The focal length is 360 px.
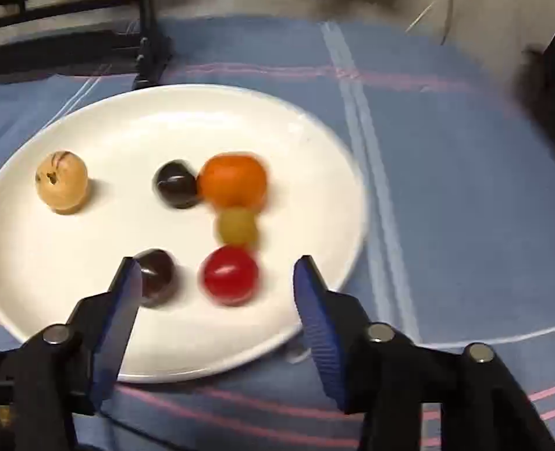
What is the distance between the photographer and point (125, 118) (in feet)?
0.93

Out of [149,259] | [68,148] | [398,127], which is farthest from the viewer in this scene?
[398,127]

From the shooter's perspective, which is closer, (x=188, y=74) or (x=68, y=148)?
(x=68, y=148)

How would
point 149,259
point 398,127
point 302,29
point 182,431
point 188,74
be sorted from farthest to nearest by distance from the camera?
1. point 302,29
2. point 188,74
3. point 398,127
4. point 149,259
5. point 182,431

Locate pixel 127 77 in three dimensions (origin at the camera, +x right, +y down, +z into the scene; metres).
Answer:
(-0.182, -0.180, 0.384)

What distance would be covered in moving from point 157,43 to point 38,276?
304 mm

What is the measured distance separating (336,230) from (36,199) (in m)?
0.21

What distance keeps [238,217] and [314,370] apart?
0.310 ft

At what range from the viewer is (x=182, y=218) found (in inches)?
9.09

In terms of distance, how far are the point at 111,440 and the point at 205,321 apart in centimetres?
8.1

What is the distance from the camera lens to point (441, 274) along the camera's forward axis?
0.673 ft

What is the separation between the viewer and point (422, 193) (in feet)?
0.82

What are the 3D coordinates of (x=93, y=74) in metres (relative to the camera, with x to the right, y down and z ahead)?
(-0.236, -0.193, 0.388)

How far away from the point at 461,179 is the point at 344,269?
15.1 centimetres

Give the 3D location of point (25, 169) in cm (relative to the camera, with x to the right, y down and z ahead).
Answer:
(-19.3, -3.9, 22.4)

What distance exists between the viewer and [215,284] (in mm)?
173

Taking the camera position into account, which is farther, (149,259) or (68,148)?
(68,148)

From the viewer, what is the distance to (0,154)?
0.27 meters

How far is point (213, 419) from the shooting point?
0.501 feet

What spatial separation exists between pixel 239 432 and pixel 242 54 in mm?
395

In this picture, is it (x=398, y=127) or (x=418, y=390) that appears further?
(x=398, y=127)

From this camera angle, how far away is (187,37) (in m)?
0.44

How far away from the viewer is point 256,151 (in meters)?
0.28
